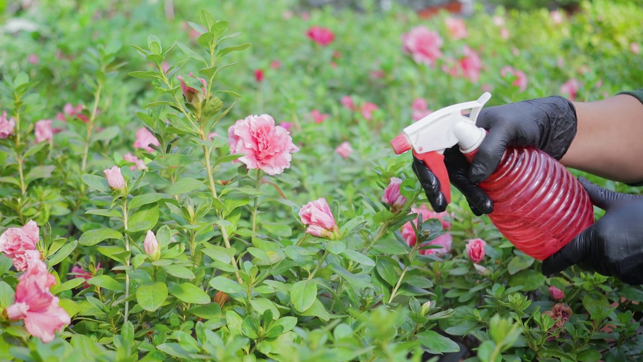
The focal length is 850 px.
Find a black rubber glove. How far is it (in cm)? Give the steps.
Location: (502, 134)
Edges: (427, 194), (572, 103)
Size in the image = √((572 - 427)² + (194 - 103)²) = 171 px
Physical size ≈ 16.8 cm
Distance = focal length × physical size / size in the image = 850 × 16.8 / 171 = 83.5 cm
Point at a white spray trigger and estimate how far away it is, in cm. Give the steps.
Location: (442, 126)
Edges: (409, 146), (491, 97)
Size in the image = √((491 - 409)² + (146 - 97)²) = 96 px
Physical size ≈ 8.7 cm
Distance = focal length × physical size / size in the image = 850 × 8.7 / 96 = 77.0 cm
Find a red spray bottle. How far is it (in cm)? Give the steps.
Location: (512, 185)
Edges: (418, 121), (580, 231)
Size in the image = √((580 - 418)² + (231 - 121)²) = 196 px
Physical size ≈ 18.9 cm
Distance = focal length × physical size / size in the image = 850 × 18.9 / 196 = 82.0 cm
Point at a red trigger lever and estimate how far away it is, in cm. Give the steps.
Location: (437, 170)
Edges: (427, 152), (450, 202)
Size in the image = √((450 - 427)² + (202 - 152)²) = 55 px
Physical size ≈ 5.1 cm
Distance = focal length × physical size / size in the image = 850 × 5.1 / 55 = 78.8 cm
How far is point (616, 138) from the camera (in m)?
0.993
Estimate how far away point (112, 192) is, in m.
0.795
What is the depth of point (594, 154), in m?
0.982
